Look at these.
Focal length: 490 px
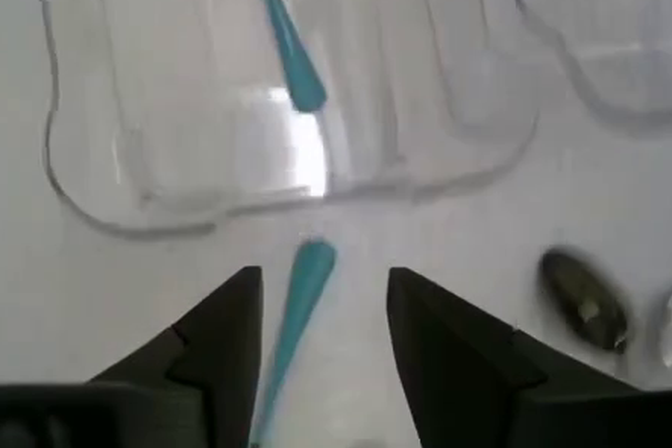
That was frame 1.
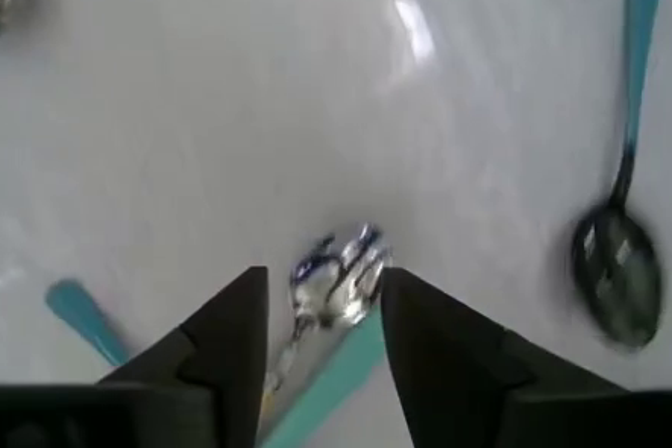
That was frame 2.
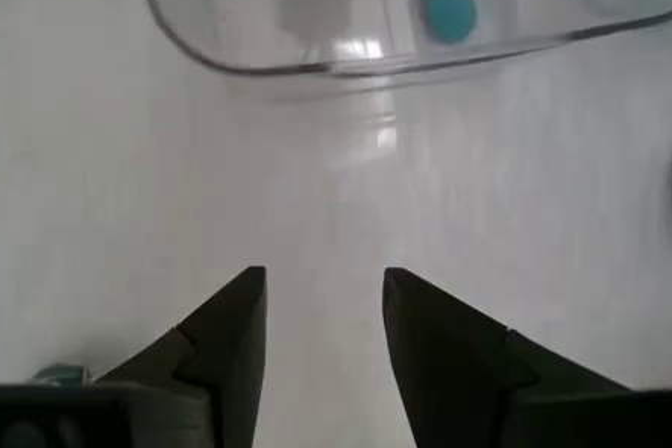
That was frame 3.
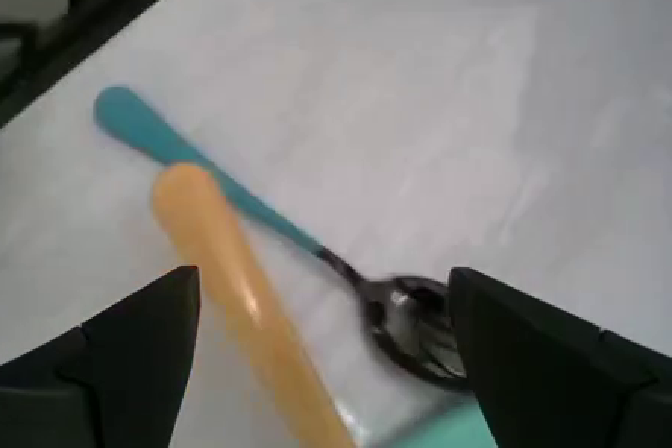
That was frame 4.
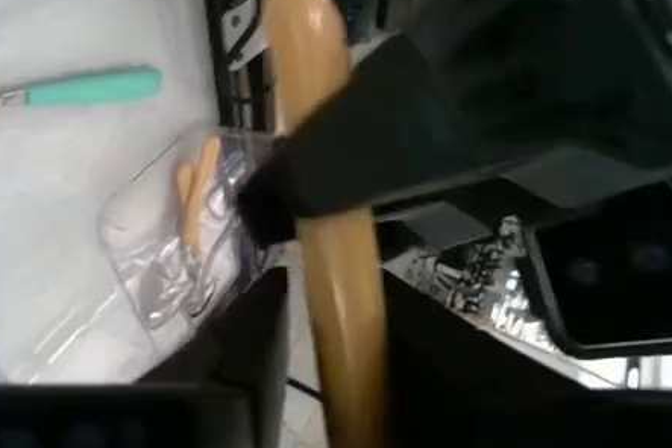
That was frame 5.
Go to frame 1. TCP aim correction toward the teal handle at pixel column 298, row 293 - left 0.001 meters, down 0.086 meters
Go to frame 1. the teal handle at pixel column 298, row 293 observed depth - 0.271 meters
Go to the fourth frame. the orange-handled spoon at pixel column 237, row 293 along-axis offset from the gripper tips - 0.031 meters
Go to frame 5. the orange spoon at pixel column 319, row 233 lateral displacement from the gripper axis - left 0.003 meters
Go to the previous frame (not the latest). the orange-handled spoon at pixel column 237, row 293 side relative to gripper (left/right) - left
